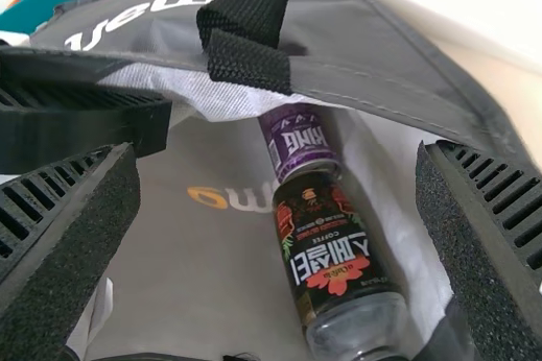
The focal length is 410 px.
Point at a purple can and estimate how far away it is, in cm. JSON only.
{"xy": [299, 147], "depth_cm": 33.2}
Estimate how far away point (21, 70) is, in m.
0.145
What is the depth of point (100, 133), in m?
0.146
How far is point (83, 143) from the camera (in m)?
0.142
